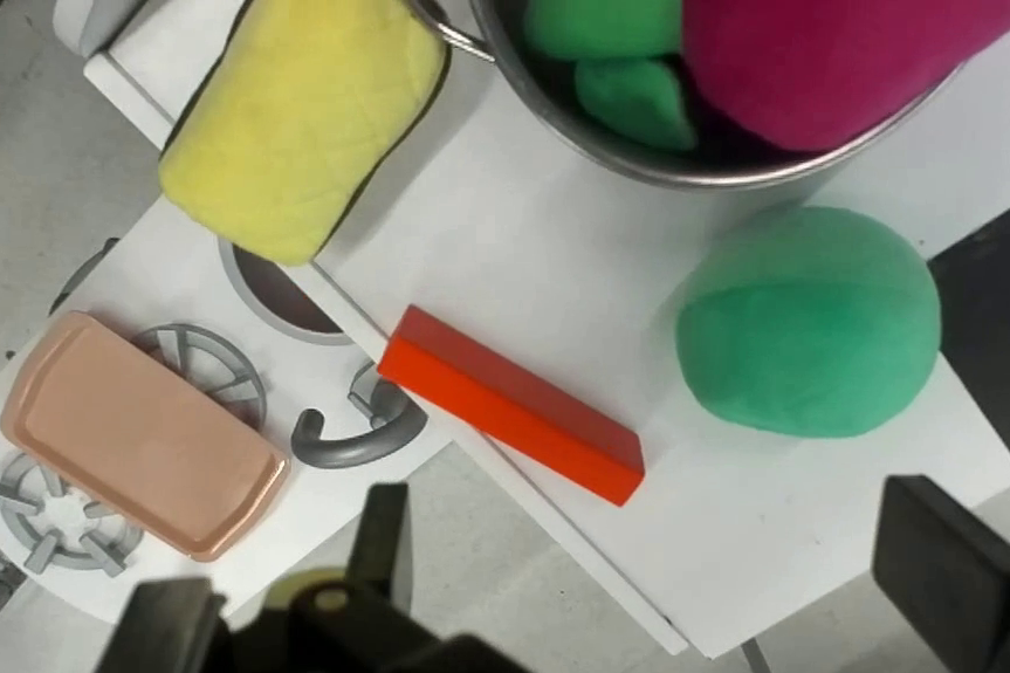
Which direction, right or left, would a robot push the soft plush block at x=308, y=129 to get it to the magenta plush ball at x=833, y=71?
Right
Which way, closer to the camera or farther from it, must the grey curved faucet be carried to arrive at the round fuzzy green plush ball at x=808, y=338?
Closer
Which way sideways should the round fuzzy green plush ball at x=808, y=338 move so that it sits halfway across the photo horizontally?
Left
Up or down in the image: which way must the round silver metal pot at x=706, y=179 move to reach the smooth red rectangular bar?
Down
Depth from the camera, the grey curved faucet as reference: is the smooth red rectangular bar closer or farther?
Closer
